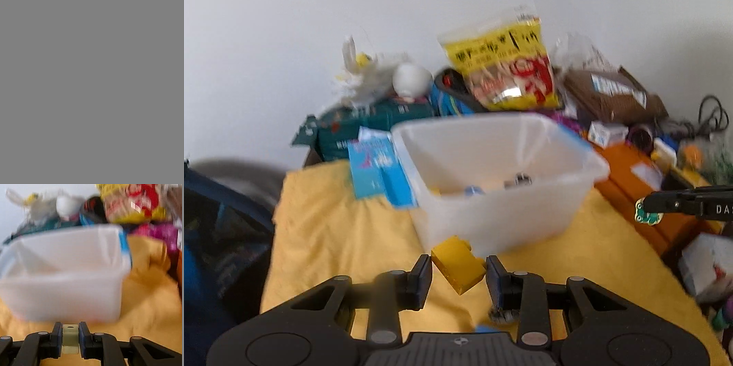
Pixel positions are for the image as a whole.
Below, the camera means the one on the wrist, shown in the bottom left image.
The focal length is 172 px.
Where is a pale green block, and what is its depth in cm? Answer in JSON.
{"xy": [70, 338], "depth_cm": 12.0}
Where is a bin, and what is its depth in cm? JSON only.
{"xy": [53, 292], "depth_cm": 29.2}
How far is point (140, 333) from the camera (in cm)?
29.7
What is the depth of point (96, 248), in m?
0.404
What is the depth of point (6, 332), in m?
0.365
